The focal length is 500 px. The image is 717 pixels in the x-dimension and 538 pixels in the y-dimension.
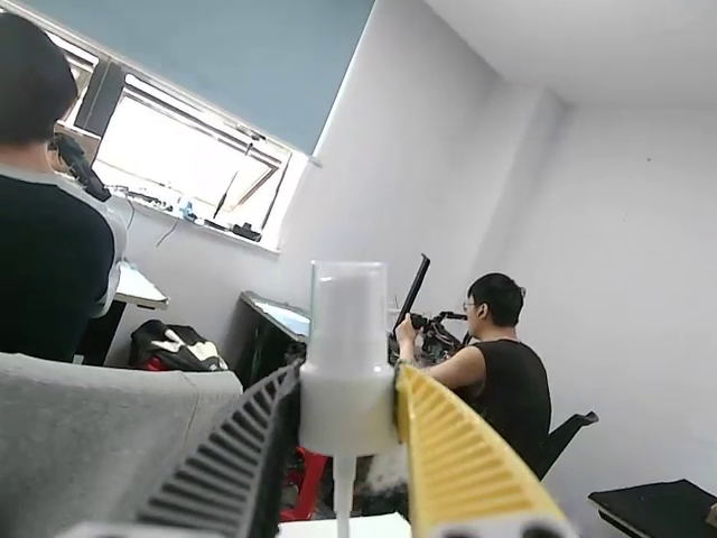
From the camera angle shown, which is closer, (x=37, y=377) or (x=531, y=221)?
(x=37, y=377)

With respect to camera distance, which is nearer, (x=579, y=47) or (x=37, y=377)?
(x=37, y=377)

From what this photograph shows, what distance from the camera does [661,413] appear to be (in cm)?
226.8

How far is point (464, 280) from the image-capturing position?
304.4 cm

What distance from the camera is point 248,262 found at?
102.31 inches

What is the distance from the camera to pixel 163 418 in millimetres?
565

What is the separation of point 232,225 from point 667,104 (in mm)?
2377

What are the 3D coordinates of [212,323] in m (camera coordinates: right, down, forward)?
(-0.742, 0.265, 2.540)

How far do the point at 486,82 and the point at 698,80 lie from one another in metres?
1.194

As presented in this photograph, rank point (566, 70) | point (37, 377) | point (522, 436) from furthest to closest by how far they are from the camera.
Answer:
point (566, 70)
point (522, 436)
point (37, 377)

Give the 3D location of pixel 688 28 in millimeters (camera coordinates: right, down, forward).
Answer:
(1415, -1043, 2167)

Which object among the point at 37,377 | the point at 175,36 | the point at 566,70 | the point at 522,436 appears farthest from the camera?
the point at 566,70

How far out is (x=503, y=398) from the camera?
145.5 centimetres

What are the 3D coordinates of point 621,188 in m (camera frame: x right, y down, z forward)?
(1.401, -0.439, 2.725)

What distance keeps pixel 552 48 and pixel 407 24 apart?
0.794 meters

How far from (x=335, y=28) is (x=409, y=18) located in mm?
534

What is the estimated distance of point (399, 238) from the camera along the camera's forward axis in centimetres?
311.2

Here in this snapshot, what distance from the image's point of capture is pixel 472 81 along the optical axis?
317.1 centimetres

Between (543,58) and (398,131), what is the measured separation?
0.897 meters

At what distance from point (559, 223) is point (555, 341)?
682 millimetres

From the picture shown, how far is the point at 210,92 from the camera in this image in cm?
219.8

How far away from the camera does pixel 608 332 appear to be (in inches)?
99.78
